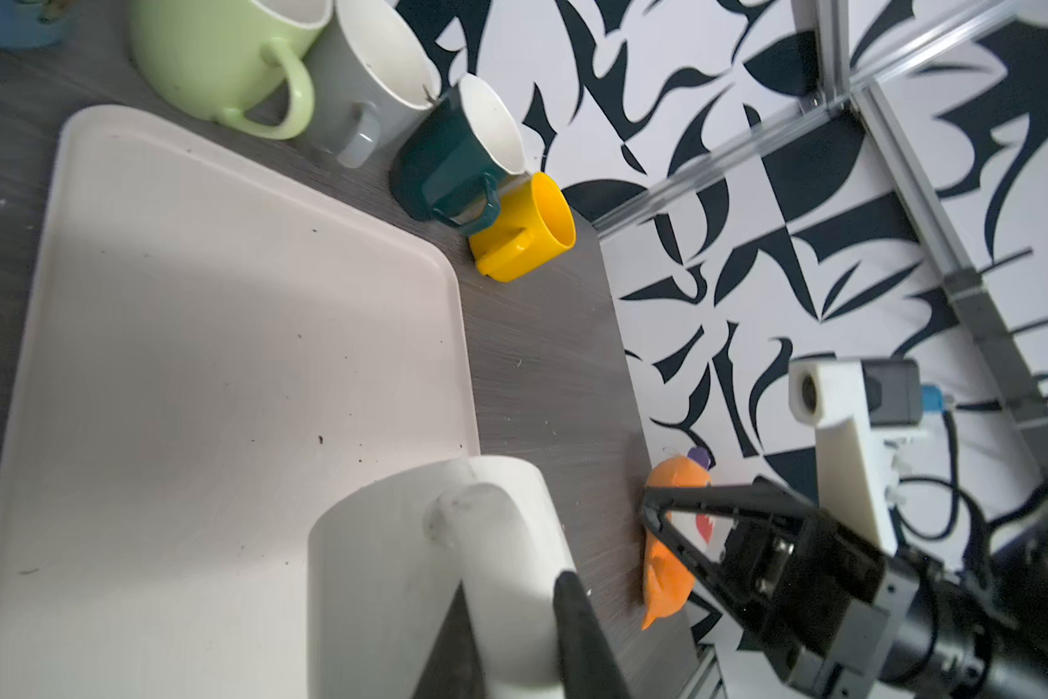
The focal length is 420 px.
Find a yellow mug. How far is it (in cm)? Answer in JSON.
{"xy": [532, 233], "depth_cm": 41.7}
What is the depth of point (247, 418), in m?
0.24
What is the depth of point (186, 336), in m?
0.23
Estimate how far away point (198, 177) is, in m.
0.26
